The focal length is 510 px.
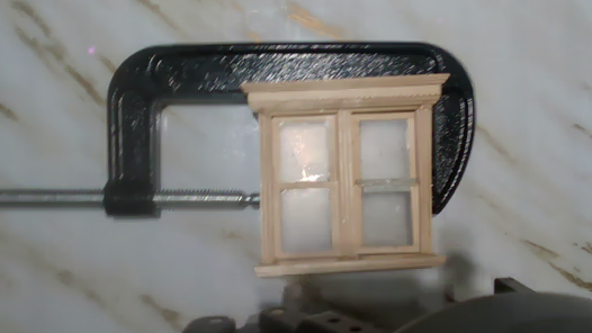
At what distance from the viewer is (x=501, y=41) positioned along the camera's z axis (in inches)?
16.83

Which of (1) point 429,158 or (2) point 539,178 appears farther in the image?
(2) point 539,178

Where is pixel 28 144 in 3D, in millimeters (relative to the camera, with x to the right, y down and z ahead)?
(-220, -18, 427)

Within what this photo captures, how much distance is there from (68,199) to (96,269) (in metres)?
0.062

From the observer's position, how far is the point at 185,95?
415 millimetres

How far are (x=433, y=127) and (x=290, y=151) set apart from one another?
4.65 inches

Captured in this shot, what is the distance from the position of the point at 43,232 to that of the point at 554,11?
46.4 cm

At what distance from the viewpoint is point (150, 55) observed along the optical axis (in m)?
0.417

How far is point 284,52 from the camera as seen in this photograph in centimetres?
41.6

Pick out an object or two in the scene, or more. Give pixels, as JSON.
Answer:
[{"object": "sliding window", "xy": [348, 176]}]

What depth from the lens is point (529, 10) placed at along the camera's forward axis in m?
0.428

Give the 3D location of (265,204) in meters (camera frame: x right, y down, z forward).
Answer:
(-0.024, 0.030, 0.398)

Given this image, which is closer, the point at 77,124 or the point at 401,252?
the point at 401,252

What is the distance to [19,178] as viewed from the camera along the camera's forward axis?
16.78 inches

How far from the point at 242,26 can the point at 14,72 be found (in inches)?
7.56

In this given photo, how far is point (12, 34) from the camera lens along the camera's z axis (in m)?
0.429

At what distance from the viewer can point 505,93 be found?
427 mm
